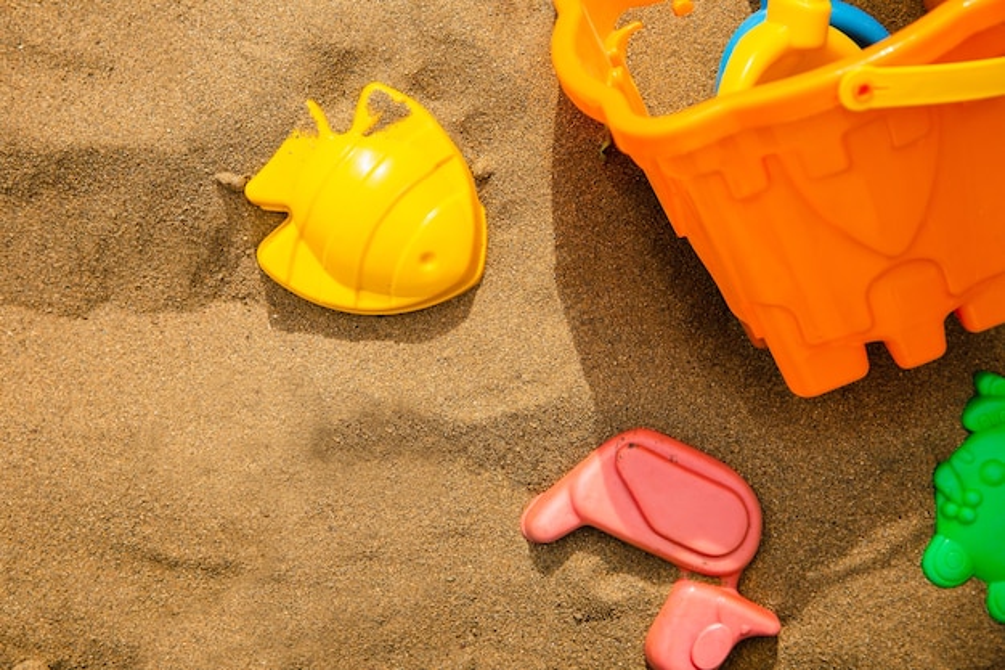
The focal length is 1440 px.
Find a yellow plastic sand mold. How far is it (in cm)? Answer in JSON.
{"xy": [373, 211], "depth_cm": 60.3}
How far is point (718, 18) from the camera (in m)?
0.62
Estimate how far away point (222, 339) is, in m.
0.62
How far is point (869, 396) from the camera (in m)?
0.62
